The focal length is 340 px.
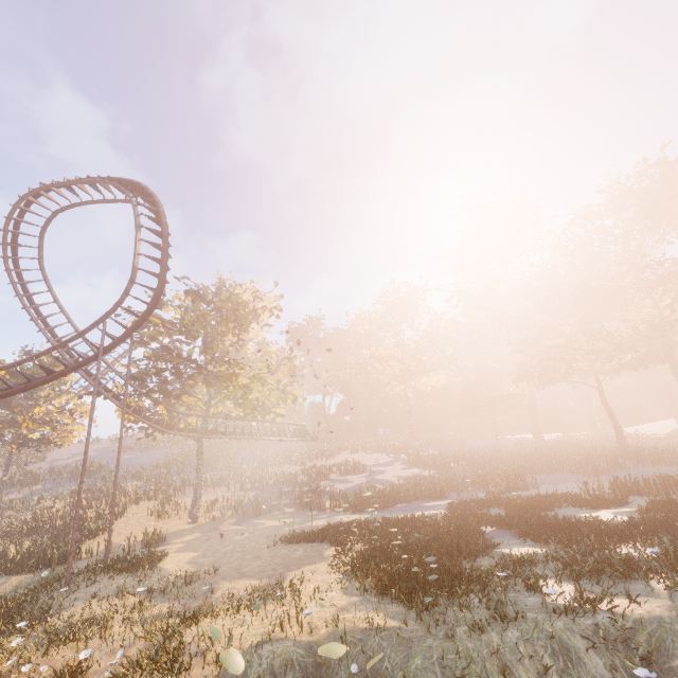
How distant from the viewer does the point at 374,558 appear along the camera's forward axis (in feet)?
36.9

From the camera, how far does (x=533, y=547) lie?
1147 cm

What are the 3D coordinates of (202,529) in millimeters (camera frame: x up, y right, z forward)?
(-13725, -9826, 24469)

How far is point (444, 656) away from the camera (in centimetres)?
591

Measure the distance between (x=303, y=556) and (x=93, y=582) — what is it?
27.5ft

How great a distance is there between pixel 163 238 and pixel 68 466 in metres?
49.0

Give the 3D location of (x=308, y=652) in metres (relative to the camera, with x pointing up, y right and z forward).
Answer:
(-6.25, -0.60, 6.77)

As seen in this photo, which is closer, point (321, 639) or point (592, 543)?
point (321, 639)

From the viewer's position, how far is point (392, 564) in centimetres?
1055

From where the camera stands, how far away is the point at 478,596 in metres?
8.02

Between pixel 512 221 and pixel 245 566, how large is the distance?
5973cm

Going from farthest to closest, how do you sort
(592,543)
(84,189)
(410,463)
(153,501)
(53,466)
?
1. (53,466)
2. (410,463)
3. (153,501)
4. (84,189)
5. (592,543)

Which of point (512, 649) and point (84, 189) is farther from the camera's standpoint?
point (84, 189)

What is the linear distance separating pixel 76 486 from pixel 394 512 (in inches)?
1541

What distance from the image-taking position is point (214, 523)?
2550 cm

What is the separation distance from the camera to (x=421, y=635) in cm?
656

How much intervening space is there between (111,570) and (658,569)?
755 inches

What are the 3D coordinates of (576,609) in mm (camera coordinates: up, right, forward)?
(-5452, 4790, 6828)

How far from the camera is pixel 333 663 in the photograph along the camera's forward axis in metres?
6.53

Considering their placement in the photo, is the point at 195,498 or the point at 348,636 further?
the point at 195,498

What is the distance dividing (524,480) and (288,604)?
2469 centimetres

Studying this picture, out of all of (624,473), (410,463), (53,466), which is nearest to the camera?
(624,473)

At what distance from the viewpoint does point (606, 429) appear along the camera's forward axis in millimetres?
72375
